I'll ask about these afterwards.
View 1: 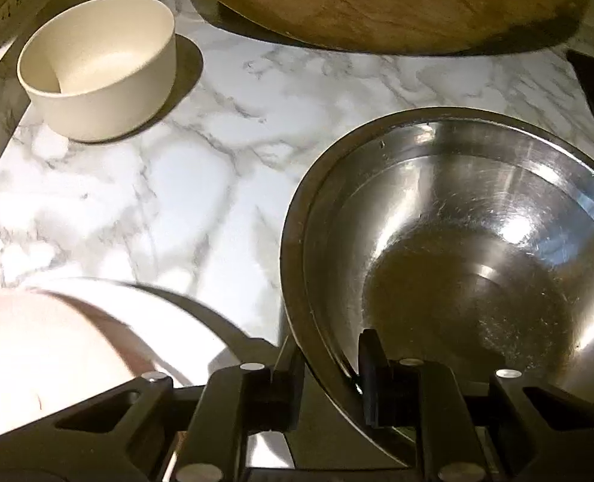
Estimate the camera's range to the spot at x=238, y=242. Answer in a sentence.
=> The camera sees the spot at x=238, y=242 at a depth of 0.252m.
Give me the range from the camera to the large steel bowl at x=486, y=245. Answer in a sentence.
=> From where the picture was taken, the large steel bowl at x=486, y=245 is about 0.210m away.
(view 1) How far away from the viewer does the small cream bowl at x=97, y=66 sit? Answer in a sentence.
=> From where the picture was taken, the small cream bowl at x=97, y=66 is about 0.305m away.
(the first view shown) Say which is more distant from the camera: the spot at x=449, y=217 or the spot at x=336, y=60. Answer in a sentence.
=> Between the spot at x=449, y=217 and the spot at x=336, y=60, the object deeper in the scene is the spot at x=336, y=60.
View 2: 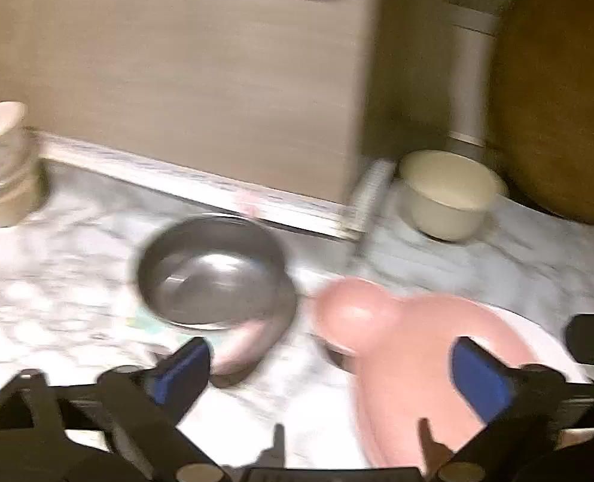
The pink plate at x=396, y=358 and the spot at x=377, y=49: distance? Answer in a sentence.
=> As the crow flies, the pink plate at x=396, y=358 to the spot at x=377, y=49 is 0.244m.
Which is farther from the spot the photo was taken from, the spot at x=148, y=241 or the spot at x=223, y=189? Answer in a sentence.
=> Looking at the spot at x=148, y=241 and the spot at x=223, y=189, the one further back is the spot at x=223, y=189.
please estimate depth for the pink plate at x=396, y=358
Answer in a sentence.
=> The estimated depth of the pink plate at x=396, y=358 from the camera is 0.319m.
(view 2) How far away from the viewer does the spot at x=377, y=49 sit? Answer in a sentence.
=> The image puts the spot at x=377, y=49 at a depth of 0.335m.
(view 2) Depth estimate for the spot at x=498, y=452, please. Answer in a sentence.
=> The estimated depth of the spot at x=498, y=452 from the camera is 0.064m.
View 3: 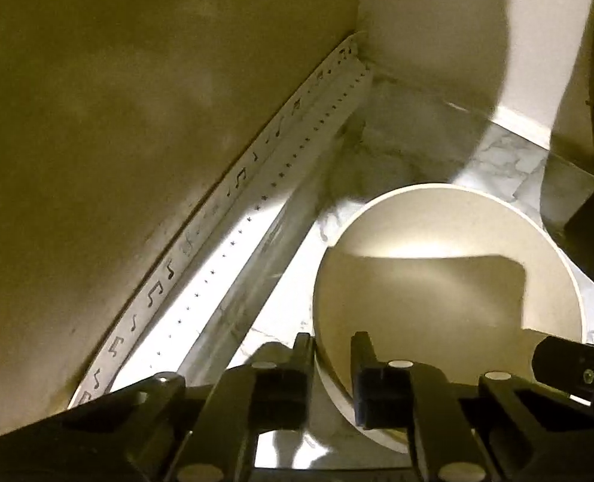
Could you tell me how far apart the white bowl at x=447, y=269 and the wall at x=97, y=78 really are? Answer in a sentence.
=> In the real scene, the white bowl at x=447, y=269 and the wall at x=97, y=78 are separated by 0.154m, point to point.
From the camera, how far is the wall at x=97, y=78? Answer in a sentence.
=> The distance from the camera to the wall at x=97, y=78 is 0.080m.
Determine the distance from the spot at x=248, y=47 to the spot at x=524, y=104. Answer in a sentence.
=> The real-world distance between the spot at x=248, y=47 and the spot at x=524, y=104 is approximately 0.154m.
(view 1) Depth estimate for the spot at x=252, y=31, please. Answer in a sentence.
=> The camera is separated from the spot at x=252, y=31 by 0.350m.
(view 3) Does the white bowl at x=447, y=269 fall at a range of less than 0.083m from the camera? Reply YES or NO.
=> NO.
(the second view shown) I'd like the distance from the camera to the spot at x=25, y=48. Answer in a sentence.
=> Along the camera's viewing axis, the spot at x=25, y=48 is 0.413m out.
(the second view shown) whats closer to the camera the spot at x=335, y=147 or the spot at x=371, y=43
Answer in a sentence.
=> Weighing the spot at x=335, y=147 against the spot at x=371, y=43 for camera distance, the nearer is the spot at x=371, y=43.
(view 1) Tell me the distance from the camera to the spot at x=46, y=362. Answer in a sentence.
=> The depth of the spot at x=46, y=362 is 0.172m.
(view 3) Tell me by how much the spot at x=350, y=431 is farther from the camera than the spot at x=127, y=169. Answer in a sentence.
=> The front-to-back separation from the spot at x=127, y=169 back to the spot at x=350, y=431 is 0.081m.
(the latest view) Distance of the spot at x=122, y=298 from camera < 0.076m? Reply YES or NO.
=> NO.
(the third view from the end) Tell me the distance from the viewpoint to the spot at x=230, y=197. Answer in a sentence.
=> The image puts the spot at x=230, y=197 at a depth of 0.266m.
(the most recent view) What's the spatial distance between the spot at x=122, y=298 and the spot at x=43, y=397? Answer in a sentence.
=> The distance from the spot at x=122, y=298 to the spot at x=43, y=397 is 0.040m.
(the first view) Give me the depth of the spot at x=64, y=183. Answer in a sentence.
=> Looking through the camera, the spot at x=64, y=183 is about 0.264m away.
